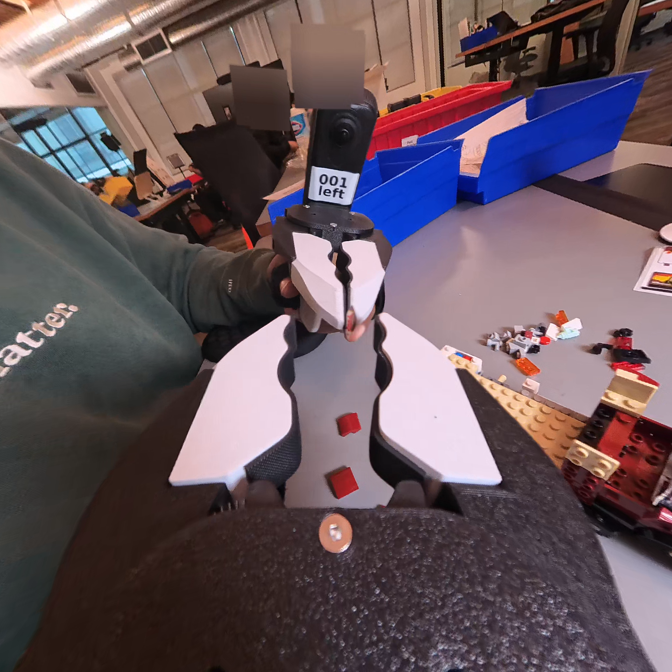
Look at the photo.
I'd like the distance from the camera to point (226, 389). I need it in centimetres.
8.5
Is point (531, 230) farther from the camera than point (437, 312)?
yes
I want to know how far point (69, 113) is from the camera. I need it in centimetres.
483.0
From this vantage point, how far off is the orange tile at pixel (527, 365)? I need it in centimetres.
23.0
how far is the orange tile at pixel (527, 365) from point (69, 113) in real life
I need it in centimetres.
762.3
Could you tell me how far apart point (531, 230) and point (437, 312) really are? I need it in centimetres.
20.4
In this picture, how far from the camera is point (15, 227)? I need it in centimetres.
23.7
